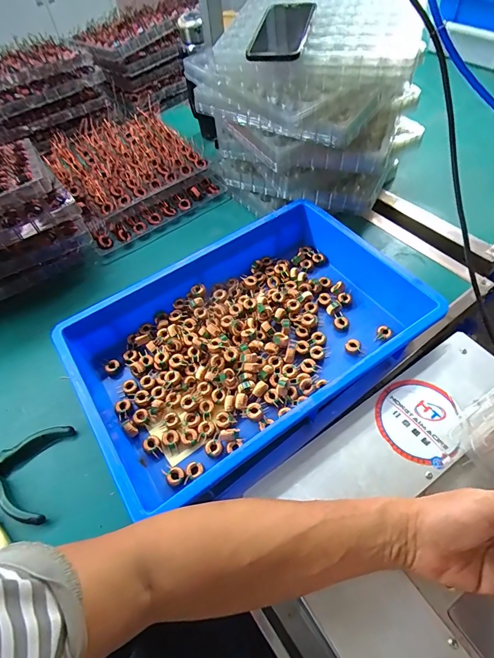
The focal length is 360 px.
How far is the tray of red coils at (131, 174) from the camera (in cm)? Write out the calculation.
Endpoints: (85, 224), (206, 160)
Real size: about 29.0 cm
Apparent size = sqrt((206 - 85)^2 + (224 - 160)^2) = 137 px
Distance from the camera = focal length * real size / apparent size = 360 * 29.0 / 137 = 76.2 cm
